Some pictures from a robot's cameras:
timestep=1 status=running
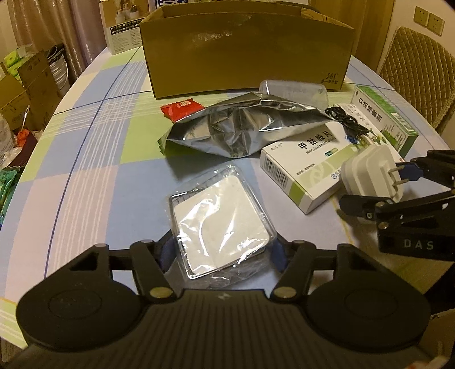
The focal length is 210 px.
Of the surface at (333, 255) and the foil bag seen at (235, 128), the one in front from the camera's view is the surface at (333, 255).
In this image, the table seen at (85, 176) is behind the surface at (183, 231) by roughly 7.5 cm.
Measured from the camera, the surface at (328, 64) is 28.3 cm away.
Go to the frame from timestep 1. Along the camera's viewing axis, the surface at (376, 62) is 75.8 cm out.
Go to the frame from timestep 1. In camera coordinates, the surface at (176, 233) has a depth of 13.4 cm.
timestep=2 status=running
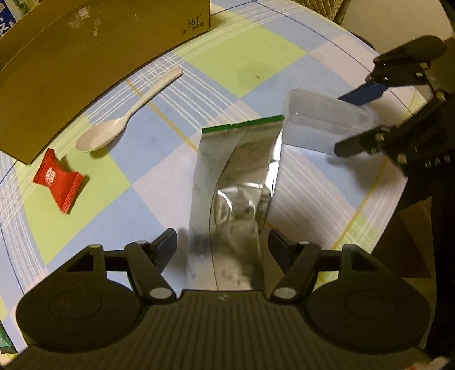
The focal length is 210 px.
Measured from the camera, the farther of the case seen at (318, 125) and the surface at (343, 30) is the surface at (343, 30).
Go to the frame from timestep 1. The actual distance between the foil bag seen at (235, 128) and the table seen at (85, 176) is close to 17.9 cm.
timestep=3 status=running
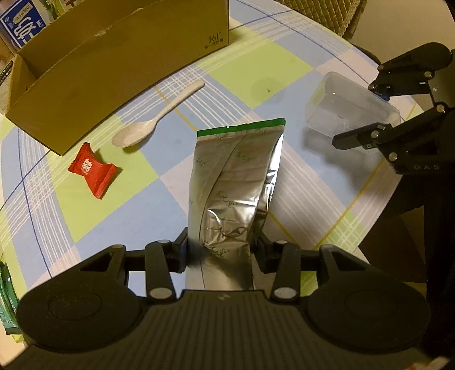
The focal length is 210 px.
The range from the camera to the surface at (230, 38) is 30.3 cm.
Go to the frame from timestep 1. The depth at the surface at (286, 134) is 19.9 cm.
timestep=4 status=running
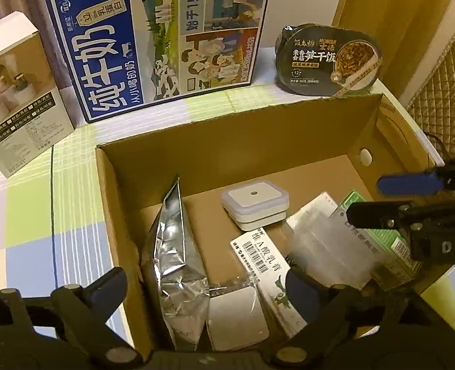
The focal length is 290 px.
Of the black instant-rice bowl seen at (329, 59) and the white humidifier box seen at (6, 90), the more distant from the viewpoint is the black instant-rice bowl.
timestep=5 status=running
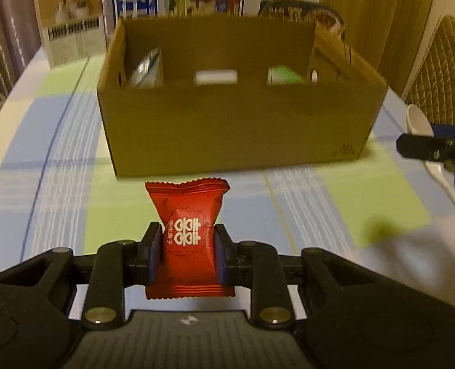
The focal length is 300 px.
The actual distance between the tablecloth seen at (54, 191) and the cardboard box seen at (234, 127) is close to 22.6 cm.
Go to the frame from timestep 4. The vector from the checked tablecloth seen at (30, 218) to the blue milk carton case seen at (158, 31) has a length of 29.2 cm.
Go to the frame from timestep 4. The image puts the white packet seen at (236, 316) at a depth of 25.4 cm.
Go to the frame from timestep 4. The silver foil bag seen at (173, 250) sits 24.7 cm from the camera.
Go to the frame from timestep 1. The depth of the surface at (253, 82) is 30.4 cm.
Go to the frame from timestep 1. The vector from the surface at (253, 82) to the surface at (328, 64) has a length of 13.5 cm.
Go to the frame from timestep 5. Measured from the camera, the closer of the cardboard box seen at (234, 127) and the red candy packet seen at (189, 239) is the red candy packet.
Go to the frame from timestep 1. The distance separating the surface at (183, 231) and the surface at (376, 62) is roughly 121.5 cm.
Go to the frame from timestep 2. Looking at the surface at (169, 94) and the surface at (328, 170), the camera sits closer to the surface at (328, 170).
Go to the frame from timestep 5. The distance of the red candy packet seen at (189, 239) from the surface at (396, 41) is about 106.4 cm.
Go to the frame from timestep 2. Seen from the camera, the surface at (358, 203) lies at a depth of 17.1 cm.
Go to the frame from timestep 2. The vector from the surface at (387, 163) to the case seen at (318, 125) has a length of 11.1 cm.
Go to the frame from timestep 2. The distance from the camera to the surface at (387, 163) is 18.4 cm.
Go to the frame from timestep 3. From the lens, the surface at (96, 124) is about 26.1 cm away.
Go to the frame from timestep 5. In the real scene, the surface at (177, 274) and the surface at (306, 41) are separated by 46.5 cm, point to point.
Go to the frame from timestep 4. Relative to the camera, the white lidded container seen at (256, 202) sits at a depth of 29.9 cm.
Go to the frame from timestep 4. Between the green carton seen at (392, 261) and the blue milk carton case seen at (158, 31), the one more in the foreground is the green carton.
